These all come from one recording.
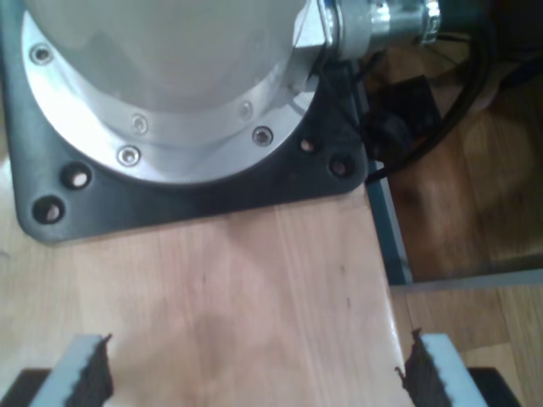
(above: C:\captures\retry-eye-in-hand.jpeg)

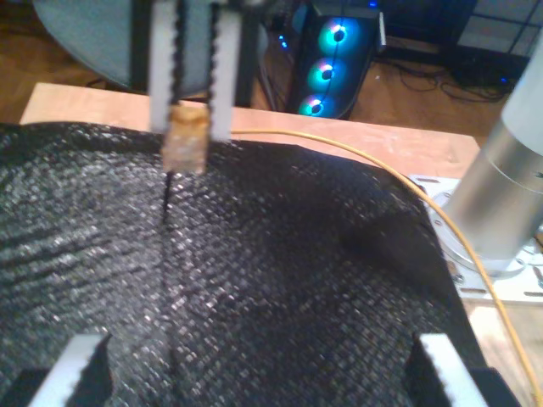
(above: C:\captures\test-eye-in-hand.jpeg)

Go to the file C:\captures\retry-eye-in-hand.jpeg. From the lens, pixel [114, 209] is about 21.5cm away.
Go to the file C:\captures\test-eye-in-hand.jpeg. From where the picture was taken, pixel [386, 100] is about 239.9cm away.
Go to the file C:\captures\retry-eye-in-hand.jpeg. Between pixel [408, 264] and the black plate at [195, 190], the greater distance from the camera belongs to pixel [408, 264].
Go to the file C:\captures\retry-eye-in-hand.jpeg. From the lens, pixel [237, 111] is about 19.9cm away.
